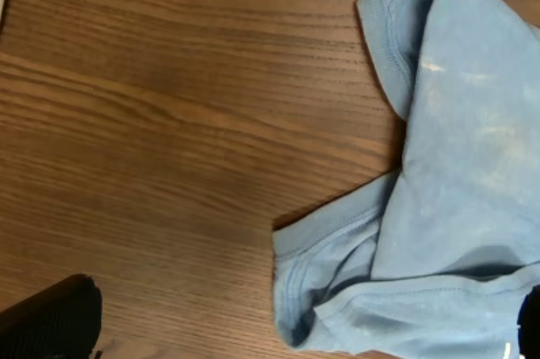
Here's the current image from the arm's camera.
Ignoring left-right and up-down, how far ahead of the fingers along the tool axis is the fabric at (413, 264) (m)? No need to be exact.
~0.13 metres
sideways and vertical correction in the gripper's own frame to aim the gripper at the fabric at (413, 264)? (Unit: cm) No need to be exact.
Right: 6 centimetres; down: 11 centimetres
